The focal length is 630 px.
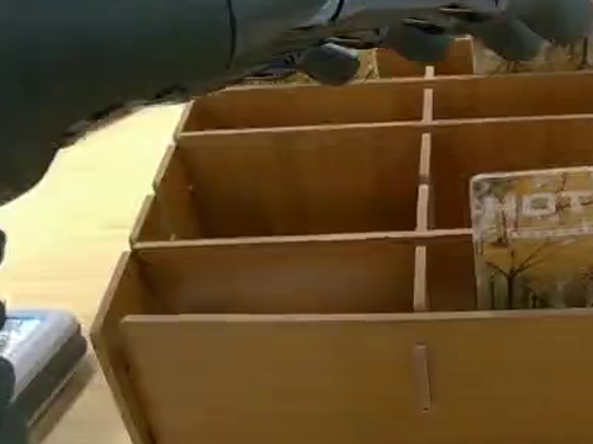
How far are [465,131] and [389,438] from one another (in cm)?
11.0

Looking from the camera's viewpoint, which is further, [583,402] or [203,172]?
[203,172]

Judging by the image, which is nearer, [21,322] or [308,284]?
[308,284]

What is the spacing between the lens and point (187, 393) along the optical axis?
0.217 meters

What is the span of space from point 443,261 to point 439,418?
50 millimetres

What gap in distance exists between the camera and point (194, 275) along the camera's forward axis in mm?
226

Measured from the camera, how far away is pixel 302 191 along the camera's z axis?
0.253m

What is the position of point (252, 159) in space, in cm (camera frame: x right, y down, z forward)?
(-1.5, -2.4, 25.2)

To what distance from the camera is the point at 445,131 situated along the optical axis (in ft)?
0.739

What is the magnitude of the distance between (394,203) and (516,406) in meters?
0.092

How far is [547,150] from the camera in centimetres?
21.8

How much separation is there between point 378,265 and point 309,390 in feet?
0.147

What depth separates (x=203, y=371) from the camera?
210 mm

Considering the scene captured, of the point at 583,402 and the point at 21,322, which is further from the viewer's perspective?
the point at 21,322

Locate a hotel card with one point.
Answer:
(571, 235)

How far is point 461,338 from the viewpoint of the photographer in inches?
7.07

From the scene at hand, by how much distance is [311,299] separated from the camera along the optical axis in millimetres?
218

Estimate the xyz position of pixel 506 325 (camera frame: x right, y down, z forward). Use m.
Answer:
(0.060, 0.030, 0.174)
